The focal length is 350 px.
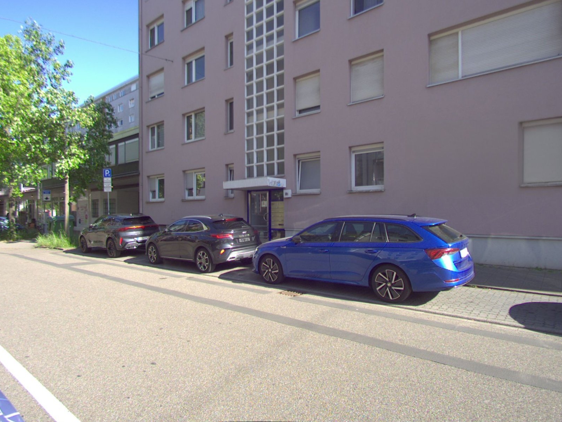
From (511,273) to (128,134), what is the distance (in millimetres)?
23809

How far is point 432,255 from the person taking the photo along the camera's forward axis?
5.73 meters

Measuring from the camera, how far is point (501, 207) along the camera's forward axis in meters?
8.89

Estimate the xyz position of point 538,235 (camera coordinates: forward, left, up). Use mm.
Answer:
(8464, -5946, -554)

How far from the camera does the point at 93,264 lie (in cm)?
1144

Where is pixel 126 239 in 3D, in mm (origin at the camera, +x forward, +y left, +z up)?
(12419, 5617, -990)

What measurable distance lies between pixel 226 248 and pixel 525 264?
7213 mm

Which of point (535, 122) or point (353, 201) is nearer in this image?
point (535, 122)

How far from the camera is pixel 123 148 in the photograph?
25.1m

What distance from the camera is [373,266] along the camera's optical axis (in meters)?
6.25

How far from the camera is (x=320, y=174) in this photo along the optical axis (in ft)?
39.6

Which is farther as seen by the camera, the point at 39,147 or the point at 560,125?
the point at 39,147

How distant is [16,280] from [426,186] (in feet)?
35.7

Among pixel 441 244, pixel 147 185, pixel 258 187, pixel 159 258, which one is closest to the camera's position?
pixel 441 244

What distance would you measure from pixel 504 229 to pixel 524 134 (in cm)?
225

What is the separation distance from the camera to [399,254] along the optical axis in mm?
5998

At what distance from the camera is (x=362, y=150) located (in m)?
11.3

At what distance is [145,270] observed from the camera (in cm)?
1004

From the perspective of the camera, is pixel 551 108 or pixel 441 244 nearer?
pixel 441 244

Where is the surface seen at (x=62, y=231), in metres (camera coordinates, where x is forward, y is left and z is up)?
(18.87, 12.15, -1.11)

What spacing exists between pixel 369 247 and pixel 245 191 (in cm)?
874

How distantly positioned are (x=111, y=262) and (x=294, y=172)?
718cm

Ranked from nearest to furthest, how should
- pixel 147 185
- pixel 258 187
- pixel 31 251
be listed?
pixel 258 187
pixel 31 251
pixel 147 185
